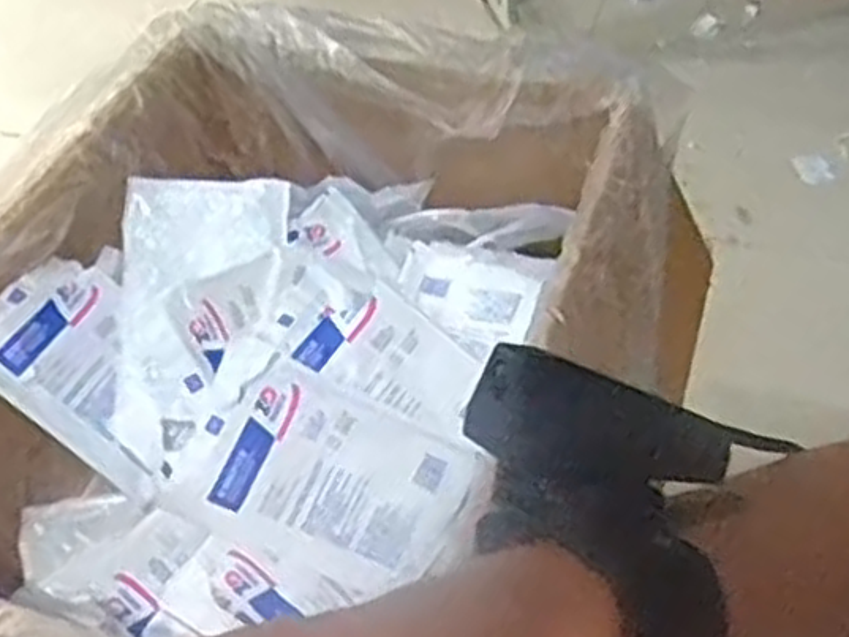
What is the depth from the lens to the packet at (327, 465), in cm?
73.8
